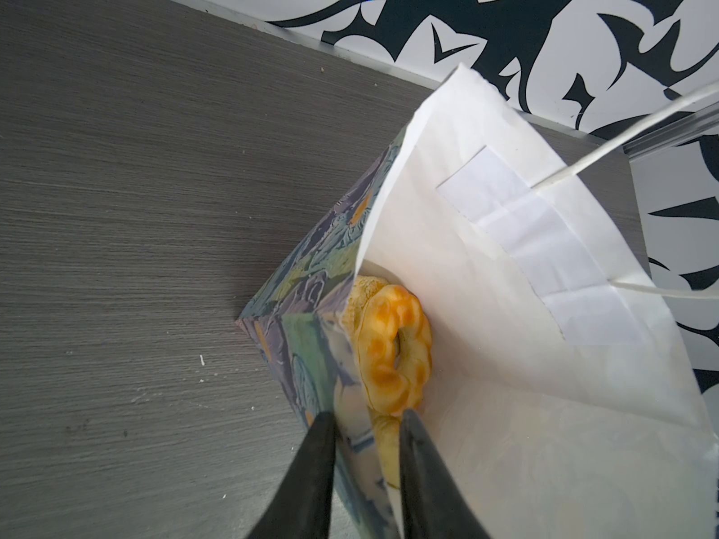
which farther the bag @ (x=504, y=279) or pixel (x=409, y=29): pixel (x=409, y=29)
measured depth of pixel (x=181, y=148): 306 mm
camera range to pixel (x=591, y=74): 469 mm
3D distance between the bag @ (x=504, y=279) and pixel (x=262, y=451): 271 mm
camera range to pixel (x=262, y=451): 299 mm
